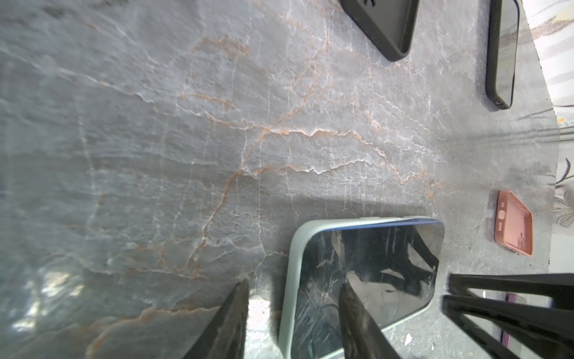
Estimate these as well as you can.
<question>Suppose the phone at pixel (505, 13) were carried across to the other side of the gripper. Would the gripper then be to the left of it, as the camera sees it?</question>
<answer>no</answer>
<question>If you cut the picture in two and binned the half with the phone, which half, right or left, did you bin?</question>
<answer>right</answer>
